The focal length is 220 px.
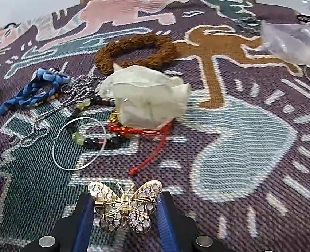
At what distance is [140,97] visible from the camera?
0.557 feet

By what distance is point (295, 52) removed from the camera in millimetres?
201

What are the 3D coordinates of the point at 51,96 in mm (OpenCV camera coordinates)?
(-112, -34, 227)

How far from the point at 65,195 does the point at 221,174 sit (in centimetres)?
11.4

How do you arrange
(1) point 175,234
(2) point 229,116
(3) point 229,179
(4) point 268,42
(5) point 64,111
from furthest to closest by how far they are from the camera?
1. (4) point 268,42
2. (5) point 64,111
3. (2) point 229,116
4. (3) point 229,179
5. (1) point 175,234

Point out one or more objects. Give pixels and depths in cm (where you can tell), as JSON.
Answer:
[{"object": "red cord", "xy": [157, 151]}, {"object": "gold butterfly brooch", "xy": [143, 191], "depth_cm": 12.6}]

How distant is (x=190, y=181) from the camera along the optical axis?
0.152m

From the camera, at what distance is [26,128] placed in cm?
20.4

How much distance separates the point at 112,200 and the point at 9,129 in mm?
162

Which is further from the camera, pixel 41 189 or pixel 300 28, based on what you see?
pixel 300 28

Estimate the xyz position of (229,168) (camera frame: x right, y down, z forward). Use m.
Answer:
(0.055, 0.029, 0.155)

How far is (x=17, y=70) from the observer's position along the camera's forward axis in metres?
0.298

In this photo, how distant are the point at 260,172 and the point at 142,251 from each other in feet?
0.324

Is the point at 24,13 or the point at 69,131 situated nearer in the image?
the point at 69,131

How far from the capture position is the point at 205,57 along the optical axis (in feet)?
0.842

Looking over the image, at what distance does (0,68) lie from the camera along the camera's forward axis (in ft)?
1.047

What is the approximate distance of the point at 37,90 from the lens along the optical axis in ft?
0.805

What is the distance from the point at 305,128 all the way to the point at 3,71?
42.1 centimetres
